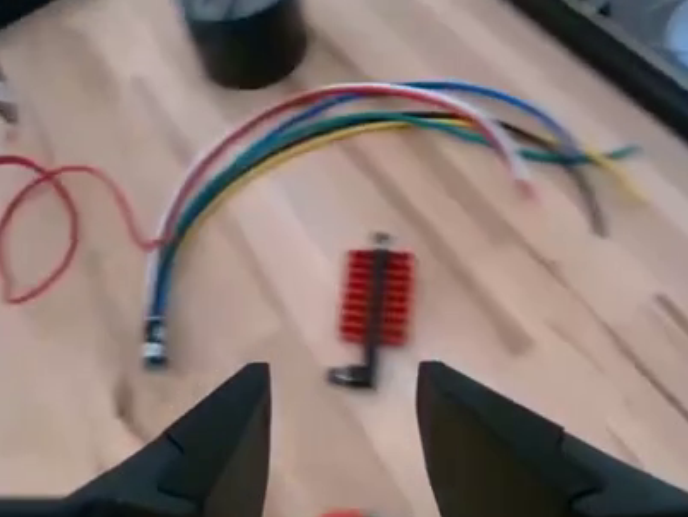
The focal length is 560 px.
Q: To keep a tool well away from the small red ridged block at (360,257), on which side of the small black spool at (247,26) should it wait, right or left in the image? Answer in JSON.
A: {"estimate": "left"}
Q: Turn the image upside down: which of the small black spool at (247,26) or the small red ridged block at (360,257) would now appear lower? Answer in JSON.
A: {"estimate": "the small black spool"}
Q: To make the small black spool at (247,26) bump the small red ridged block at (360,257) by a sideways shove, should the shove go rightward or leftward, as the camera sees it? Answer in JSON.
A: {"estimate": "rightward"}
